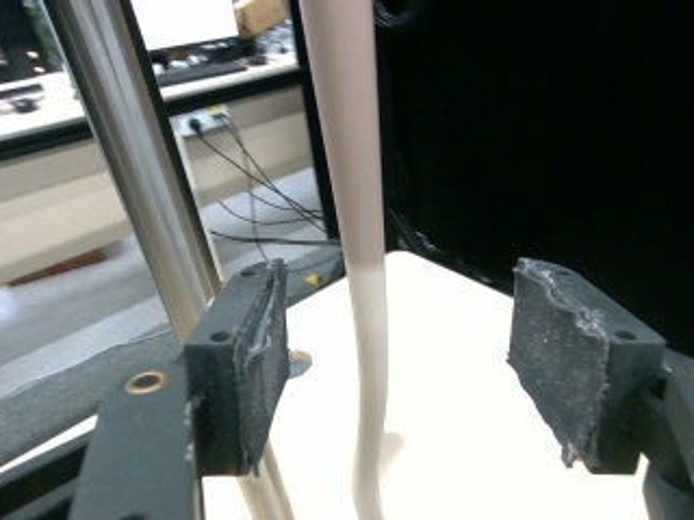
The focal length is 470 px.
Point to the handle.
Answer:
(363, 269)

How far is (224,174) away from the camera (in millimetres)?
1701

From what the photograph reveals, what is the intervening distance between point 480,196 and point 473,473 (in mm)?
969

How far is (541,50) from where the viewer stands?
38.18 inches

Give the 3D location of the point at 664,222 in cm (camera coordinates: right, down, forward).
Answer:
(62.3, -7.5, 89.7)

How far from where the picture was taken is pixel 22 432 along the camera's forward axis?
1.35 metres

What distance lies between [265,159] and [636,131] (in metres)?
1.24

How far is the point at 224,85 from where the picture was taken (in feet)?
3.62

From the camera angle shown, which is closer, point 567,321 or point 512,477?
point 567,321

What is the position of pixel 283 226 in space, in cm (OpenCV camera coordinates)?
(-29.3, -15.5, 218.1)

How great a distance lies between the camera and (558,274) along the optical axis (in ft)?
0.34

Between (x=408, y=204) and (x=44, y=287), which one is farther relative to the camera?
(x=44, y=287)

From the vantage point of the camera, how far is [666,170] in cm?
86.0

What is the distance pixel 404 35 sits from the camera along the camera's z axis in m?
1.25

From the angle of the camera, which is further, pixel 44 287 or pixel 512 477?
pixel 44 287

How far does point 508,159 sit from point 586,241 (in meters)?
0.27

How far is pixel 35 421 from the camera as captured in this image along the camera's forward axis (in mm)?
1378

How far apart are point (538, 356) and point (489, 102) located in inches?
44.64
